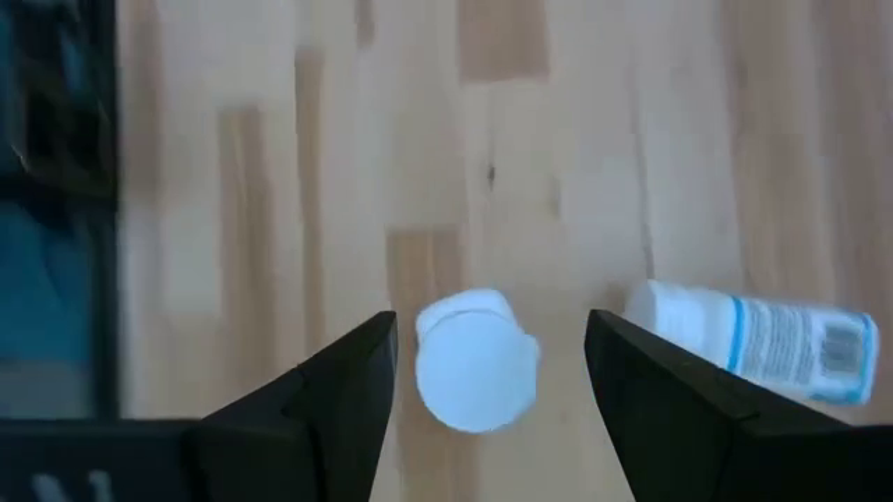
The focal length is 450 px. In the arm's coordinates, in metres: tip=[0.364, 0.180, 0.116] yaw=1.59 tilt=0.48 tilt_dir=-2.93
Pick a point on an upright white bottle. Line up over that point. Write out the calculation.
Upright white bottle: pixel (476, 379)
Going straight down, the gripper lands at: (492, 323)
Offset right in the picture ≈ -0.005 m
Offset up in the picture ≈ -0.018 m
Picture right, in the arm's axes = (cos(yaw), sin(yaw)) = (cos(1.59), sin(1.59)) = (-0.019, 1.000)
Picture up, in the arm's axes = (-sin(yaw), cos(yaw)) = (-1.000, -0.019)
Move = offset right × picture right + offset up × picture up = -0.005 × (-0.019, 1.000) + (-0.018) × (-1.000, -0.019) = (0.018, -0.005) m
Target = tip + move = (0.364, 0.180) + (0.018, -0.005) = (0.382, 0.175) m
Length of the move = √(0.018² + (-0.005)²) = 0.019 m
Lined up already (within 0.02 m)? 0.019 < 0.02, so yes
